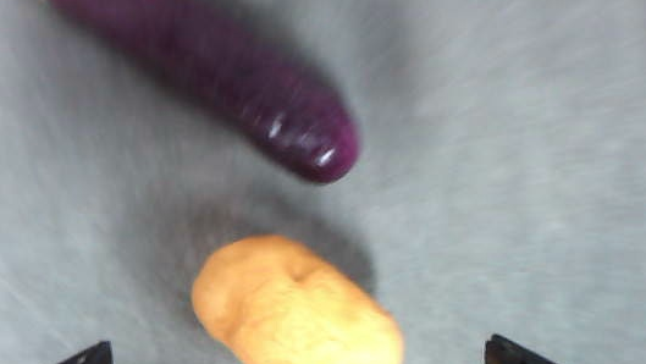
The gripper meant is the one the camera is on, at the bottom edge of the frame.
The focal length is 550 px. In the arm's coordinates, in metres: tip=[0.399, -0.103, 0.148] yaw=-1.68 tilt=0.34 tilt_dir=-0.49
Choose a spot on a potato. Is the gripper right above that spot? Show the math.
Potato: pixel (299, 320)
Spot straight below the gripper: (273, 305)
Gap right in the image: about 0.010 m
Gap up in the image: about -0.006 m
Image right, in the arm's axes = (cos(yaw), sin(yaw)) = (cos(-1.68), sin(-1.68)) = (-0.109, -0.994)
Image up, in the arm's axes = (-sin(yaw), cos(yaw)) = (0.994, -0.109)
Move = gap right * image right + gap up * image up = 0.010 * (-0.109, -0.994) + (-0.006) * (0.994, -0.109) = (-0.007, -0.009) m
Goal = tip + move = (0.399, -0.103) + (-0.007, -0.009) = (0.392, -0.112) m
Length of the move = sqrt((-0.007)^2 + (-0.009)^2) = 0.011 m
Lined up (within 0.02 m)? 0.011 < 0.02, so yes
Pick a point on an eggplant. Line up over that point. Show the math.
Eggplant: pixel (208, 59)
Spot straight below the gripper: (273, 305)
Gap right in the image: about -0.024 m
Gap up in the image: about 0.098 m
Image right, in the arm's axes = (cos(yaw), sin(yaw)) = (cos(-1.68), sin(-1.68)) = (-0.109, -0.994)
Image up, in the arm's axes = (-sin(yaw), cos(yaw)) = (0.994, -0.109)
Move = gap right * image right + gap up * image up = -0.024 * (-0.109, -0.994) + 0.098 * (0.994, -0.109) = (0.100, 0.013) m
Goal = tip + move = (0.399, -0.103) + (0.100, 0.013) = (0.499, -0.090) m
Length of the move = sqrt(0.100^2 + 0.013^2) = 0.101 m
Lined up to begin with (within 0.02 m)? 0.101 >= 0.02, so no
